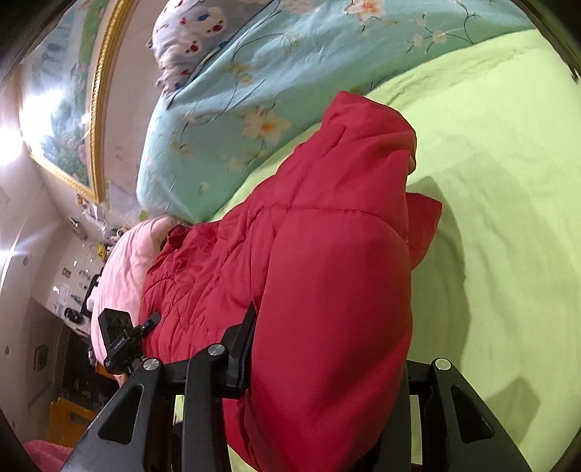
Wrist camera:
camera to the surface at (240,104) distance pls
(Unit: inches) 14.6 in from the camera.
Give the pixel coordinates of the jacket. (338,291)
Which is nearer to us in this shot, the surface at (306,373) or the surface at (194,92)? The surface at (306,373) is closer to the camera.
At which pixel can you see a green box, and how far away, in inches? No green box in view, so I can't say.
